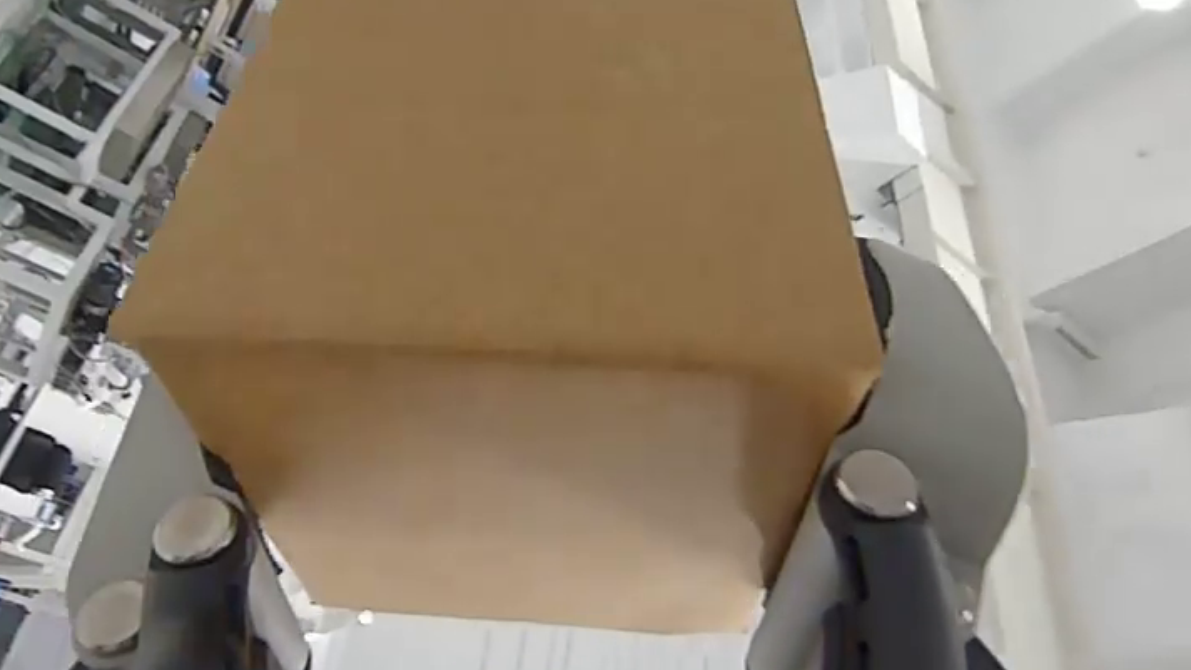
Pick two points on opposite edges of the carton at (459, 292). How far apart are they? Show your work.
Actual size: about 7.7 cm
Endpoints: (136, 280), (873, 309)
Size in the image = sqrt((873 - 136)^2 + (309 - 280)^2) = 738 px
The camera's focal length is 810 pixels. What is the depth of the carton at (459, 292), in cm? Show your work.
Distance = focal length * actual size / size in the image = 810 * 7.7 / 738 = 8.5 cm
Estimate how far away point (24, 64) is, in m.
3.936
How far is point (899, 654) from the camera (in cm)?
7.2
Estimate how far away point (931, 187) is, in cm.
484.9
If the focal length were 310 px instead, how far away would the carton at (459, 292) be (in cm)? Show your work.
Distance = focal length * actual size / size in the image = 310 * 7.7 / 738 = 3.2 cm
